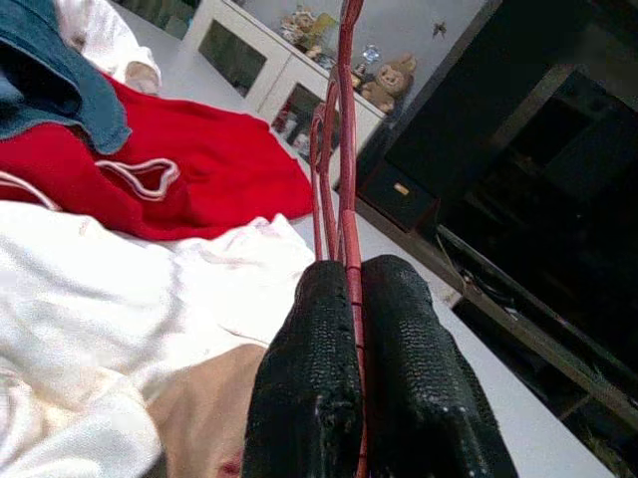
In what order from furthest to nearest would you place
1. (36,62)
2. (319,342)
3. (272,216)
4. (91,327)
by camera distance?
1. (272,216)
2. (36,62)
3. (91,327)
4. (319,342)

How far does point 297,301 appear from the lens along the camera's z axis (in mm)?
76

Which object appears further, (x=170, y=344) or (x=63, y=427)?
(x=170, y=344)

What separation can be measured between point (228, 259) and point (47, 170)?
0.157m

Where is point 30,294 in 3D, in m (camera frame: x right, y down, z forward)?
(-0.136, 0.028, 0.189)

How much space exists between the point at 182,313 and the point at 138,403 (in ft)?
0.236

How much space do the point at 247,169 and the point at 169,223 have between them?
23.8cm

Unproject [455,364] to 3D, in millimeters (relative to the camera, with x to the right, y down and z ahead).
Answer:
(21, 20, 62)

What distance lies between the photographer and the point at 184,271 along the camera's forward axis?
293 mm

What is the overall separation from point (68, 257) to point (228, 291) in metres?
0.116

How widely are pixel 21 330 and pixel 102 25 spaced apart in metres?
0.559

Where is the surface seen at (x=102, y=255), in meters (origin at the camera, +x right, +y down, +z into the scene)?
(-0.124, 0.012, 0.230)

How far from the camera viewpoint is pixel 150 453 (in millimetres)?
162

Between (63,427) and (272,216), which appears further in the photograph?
(272,216)

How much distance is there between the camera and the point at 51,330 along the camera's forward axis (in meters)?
0.184

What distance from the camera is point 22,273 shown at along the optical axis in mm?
193

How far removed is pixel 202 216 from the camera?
37.9 cm

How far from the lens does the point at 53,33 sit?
29.1cm

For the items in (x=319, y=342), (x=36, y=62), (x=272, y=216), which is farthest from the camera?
(x=272, y=216)

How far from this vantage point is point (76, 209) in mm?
244

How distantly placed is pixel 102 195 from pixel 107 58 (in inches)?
17.26

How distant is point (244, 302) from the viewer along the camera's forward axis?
0.990 ft

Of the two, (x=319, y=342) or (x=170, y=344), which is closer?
(x=319, y=342)
